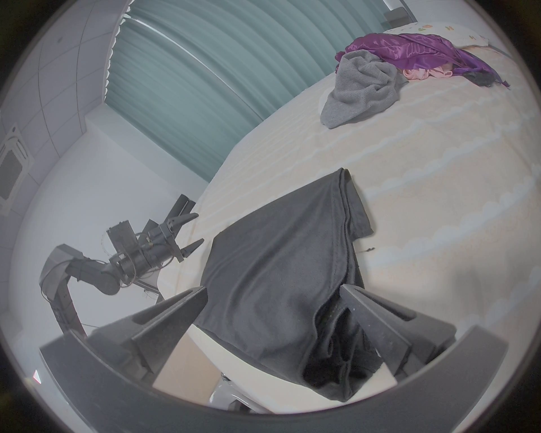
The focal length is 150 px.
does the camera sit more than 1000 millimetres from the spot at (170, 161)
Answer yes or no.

yes

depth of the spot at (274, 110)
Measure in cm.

Maybe 131.5 centimetres.

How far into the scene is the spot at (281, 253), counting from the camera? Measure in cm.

It's about 17.6 centimetres away.

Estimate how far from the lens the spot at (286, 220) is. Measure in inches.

Estimated at 8.0 inches.

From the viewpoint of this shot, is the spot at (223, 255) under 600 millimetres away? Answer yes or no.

yes

